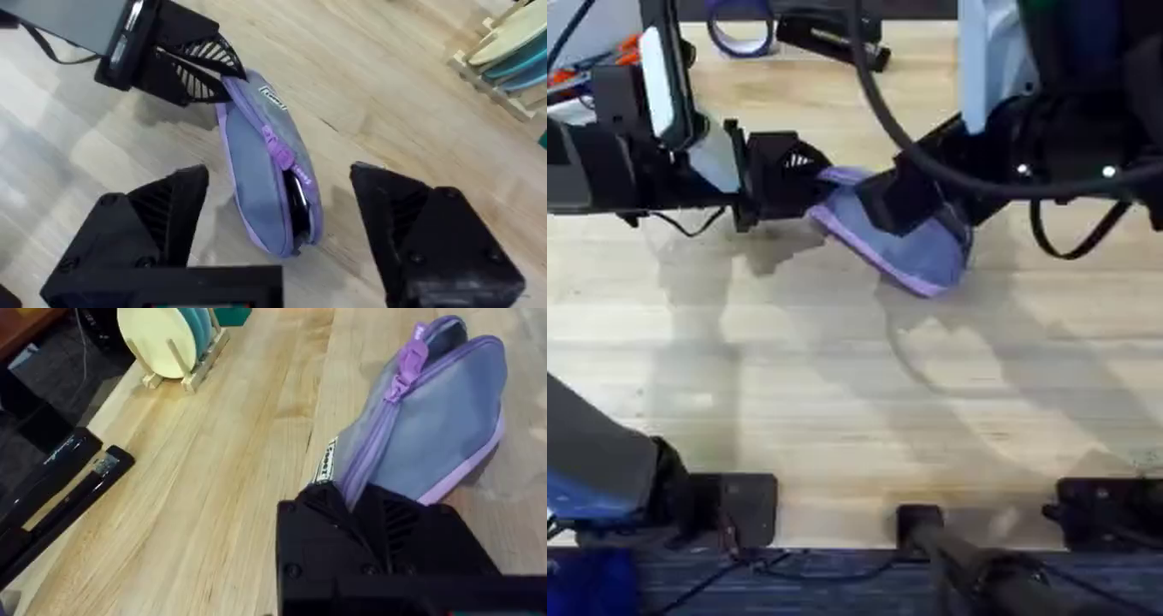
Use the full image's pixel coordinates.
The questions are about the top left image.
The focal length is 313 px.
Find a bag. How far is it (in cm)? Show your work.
Pixel: (255, 171)
Edge pixels: (244, 80), (294, 254)
Apparent size = sqrt((294 - 244)^2 + (254 - 80)^2) = 181 px
Actual size ≈ 18.3 cm
Distance from the camera = focal length * actual size / apparent size = 313 * 18.3 / 181 = 31.6 cm
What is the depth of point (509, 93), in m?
0.41
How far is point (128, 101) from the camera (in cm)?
40.2
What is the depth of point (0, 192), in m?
0.37
